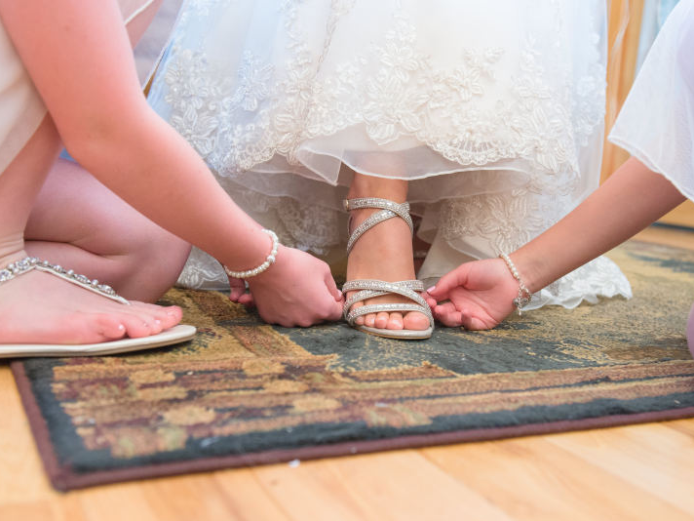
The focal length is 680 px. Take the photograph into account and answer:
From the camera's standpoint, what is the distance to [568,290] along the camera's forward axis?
44.2 inches

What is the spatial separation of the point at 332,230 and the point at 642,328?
1.63 ft

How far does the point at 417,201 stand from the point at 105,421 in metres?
0.60

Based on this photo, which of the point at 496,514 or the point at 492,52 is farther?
the point at 492,52

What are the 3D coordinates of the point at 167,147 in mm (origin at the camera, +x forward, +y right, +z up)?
(640, -170, 106)

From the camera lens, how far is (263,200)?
1091mm

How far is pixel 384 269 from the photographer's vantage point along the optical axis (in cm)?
87

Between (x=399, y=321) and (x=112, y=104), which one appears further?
(x=399, y=321)

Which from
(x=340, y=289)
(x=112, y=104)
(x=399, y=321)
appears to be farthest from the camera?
(x=340, y=289)

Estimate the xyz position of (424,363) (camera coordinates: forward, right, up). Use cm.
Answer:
(71, 8, -11)

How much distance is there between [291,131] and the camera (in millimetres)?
890

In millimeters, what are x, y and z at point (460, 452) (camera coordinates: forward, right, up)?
(524, 87, -147)

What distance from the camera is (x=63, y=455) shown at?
452 millimetres

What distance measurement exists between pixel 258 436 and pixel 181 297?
1.83ft

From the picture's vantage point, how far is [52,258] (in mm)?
837

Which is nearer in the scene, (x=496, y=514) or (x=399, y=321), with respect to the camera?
(x=496, y=514)

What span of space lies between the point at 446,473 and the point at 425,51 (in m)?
0.53

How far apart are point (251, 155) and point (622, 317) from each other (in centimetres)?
61

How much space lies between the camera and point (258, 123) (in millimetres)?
916

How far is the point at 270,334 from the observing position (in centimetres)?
80

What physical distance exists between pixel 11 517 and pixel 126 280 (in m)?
0.50

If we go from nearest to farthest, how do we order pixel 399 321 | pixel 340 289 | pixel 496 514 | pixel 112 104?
pixel 496 514
pixel 112 104
pixel 399 321
pixel 340 289

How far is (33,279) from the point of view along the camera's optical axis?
2.28ft
